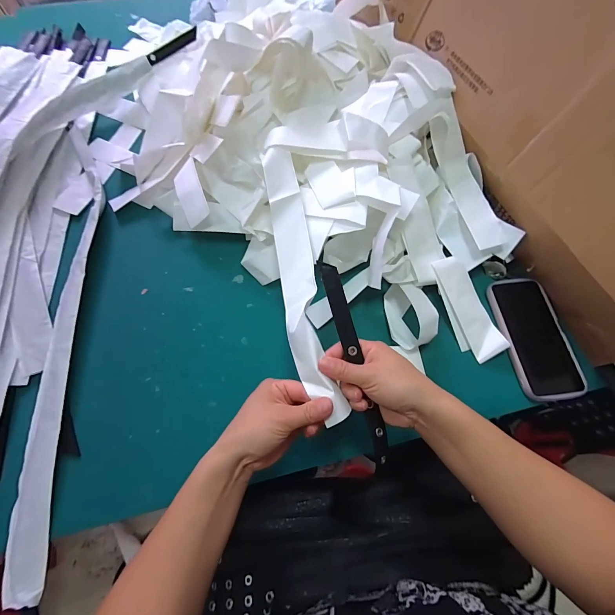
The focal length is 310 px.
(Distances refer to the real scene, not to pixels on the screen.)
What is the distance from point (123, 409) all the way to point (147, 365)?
5.9 centimetres

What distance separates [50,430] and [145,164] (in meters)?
0.426

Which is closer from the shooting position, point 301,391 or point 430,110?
point 301,391

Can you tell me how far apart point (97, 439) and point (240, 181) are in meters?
0.406

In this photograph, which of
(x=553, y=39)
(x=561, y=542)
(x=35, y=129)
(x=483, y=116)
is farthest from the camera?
(x=35, y=129)

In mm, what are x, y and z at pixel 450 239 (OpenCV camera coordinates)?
(215, -102, 473)

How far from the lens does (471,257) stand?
0.466 metres

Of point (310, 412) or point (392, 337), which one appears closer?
point (310, 412)

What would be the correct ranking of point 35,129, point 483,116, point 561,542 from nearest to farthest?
point 561,542 → point 483,116 → point 35,129

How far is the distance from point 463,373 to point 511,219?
0.799 feet

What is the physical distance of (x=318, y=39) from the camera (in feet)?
1.709

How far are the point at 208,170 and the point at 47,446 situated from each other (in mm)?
431

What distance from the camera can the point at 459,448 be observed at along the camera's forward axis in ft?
0.926

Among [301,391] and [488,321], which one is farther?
[488,321]

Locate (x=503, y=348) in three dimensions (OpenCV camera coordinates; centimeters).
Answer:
(26.3, 5.6, 42.3)

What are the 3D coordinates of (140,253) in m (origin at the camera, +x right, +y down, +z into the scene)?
(-0.262, -0.084, 0.491)

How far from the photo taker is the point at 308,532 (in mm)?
413

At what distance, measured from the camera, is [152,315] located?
1.486 feet

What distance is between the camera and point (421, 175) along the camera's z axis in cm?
48.4

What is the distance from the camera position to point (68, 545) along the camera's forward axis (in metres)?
0.945

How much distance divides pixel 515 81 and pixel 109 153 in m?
0.670

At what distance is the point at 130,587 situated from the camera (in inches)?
10.17

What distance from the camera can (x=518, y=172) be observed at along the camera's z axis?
1.410 feet
